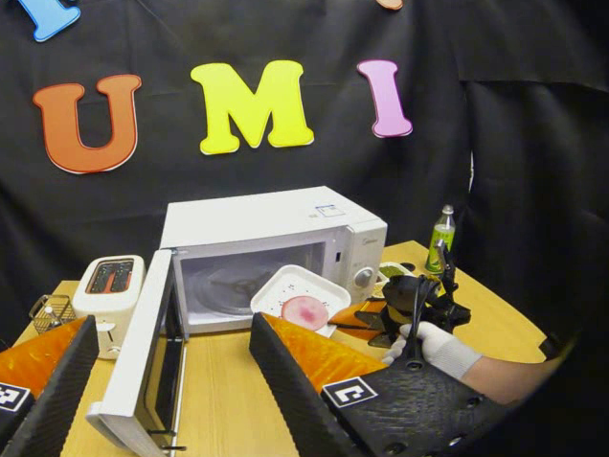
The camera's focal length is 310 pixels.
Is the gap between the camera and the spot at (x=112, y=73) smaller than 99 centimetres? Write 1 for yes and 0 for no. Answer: 1
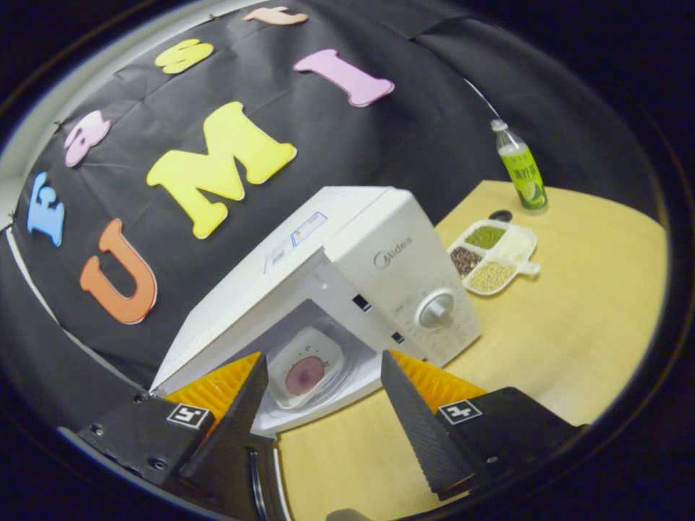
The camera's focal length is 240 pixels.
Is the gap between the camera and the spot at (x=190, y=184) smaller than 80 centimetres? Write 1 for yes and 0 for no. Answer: 1
